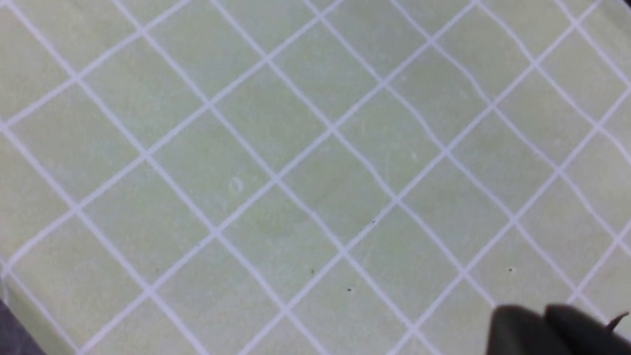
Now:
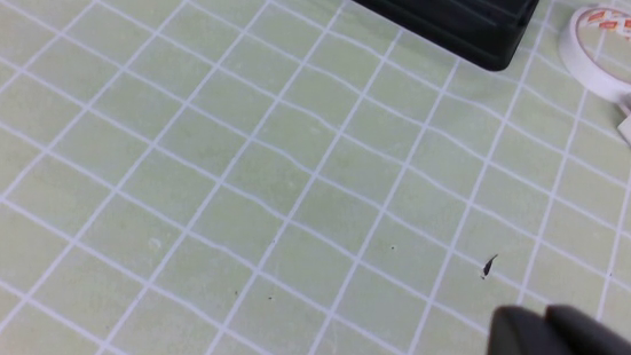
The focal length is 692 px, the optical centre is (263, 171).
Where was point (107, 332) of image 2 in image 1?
[155, 277]
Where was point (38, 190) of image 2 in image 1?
[120, 79]
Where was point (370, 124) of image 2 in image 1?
[532, 105]
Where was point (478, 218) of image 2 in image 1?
[621, 261]
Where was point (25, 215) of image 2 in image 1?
[99, 107]
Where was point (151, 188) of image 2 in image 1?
[251, 114]
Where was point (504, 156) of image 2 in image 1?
out of view
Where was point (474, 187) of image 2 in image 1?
[630, 221]
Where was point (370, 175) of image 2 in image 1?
[511, 171]
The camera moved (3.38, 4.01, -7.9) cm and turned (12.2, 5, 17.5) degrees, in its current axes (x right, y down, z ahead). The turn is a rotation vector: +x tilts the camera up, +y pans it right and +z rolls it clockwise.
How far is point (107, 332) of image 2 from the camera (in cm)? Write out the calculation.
Match in image 1: (155, 277)
Lens distortion: small
Corrected for the turn = (155, 277) rotated by (-12.2, -5, -17.5) degrees = (148, 477)
Disparity in y = 477 - 332 = 145 px
Pixels from centre = 477 - 171 = 306 px
Depth = (focal length × move down - pixels from centre × move ahead) / disparity = (692 × 4.01 - 306 × (-7.9)) / 145 = (2774.92 - (-2417.4)) / 145 = 5192.32 / 145 = 35.8 cm
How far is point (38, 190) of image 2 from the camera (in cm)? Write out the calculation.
Match in image 1: (120, 79)
Lens distortion: small
Corrected for the turn = (120, 79) rotated by (-12.2, -5, -17.5) degrees = (57, 282)
Disparity in y = 282 - 190 = 92 px
Pixels from centre = 282 - 171 = 111 px
Depth = (focal length × move down - pixels from centre × move ahead) / disparity = (692 × 4.01 - 111 × (-7.9)) / 92 = (2774.92 - (-876.9)) / 92 = 3651.82 / 92 = 39.7 cm
